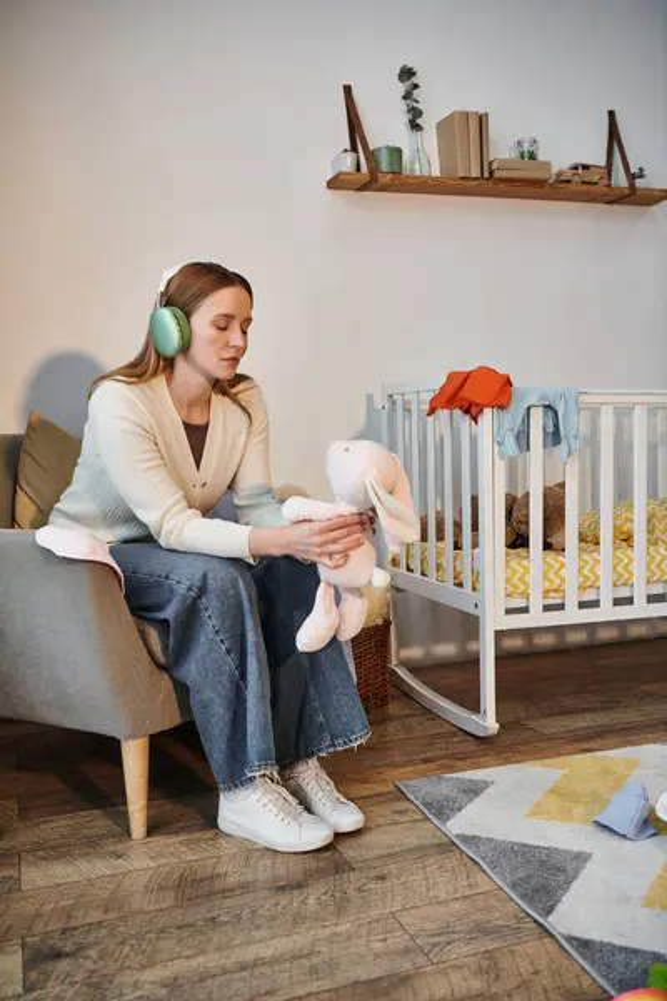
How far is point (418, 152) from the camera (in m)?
2.88
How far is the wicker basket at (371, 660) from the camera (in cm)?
252.9
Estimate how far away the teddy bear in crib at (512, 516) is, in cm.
262.5
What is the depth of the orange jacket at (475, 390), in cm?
222.1
